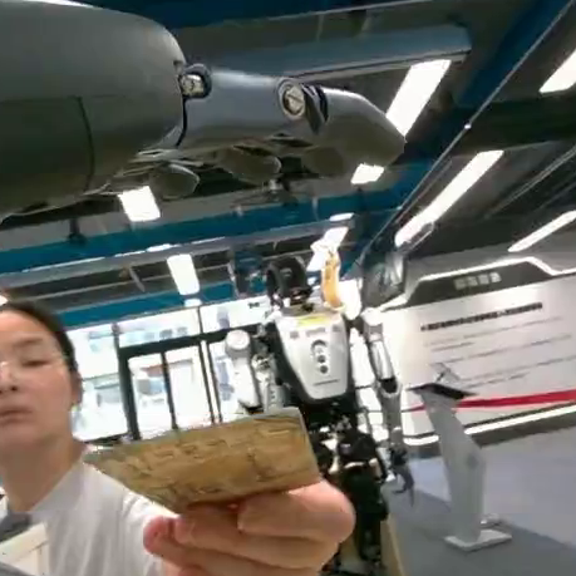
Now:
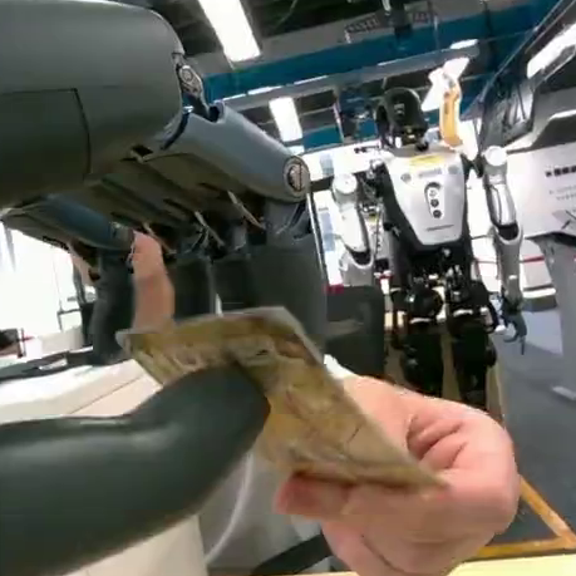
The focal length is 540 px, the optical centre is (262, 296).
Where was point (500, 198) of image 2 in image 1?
[379, 354]
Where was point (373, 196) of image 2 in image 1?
[264, 352]
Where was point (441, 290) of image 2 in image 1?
[331, 443]
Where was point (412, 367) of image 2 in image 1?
hidden
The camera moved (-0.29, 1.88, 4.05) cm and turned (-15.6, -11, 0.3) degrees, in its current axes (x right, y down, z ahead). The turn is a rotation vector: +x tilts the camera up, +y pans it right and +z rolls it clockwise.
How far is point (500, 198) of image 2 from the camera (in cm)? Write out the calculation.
In image 1: (379, 354)
Lens distortion: small
Corrected for the turn = (379, 354) rotated by (15.6, 11, -0.3) degrees = (496, 203)
Shift in y = 203 − 198 = 5 px, too small to triangulate
Depth by eye ≈ 184.7 cm
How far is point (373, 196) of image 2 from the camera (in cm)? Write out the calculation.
In image 1: (264, 352)
Lens distortion: small
Corrected for the turn = (264, 352) rotated by (15.6, 11, -0.3) degrees = (370, 203)
Shift in y = 203 − 196 = 7 px, too small to triangulate
Depth by eye ≈ 191.8 cm
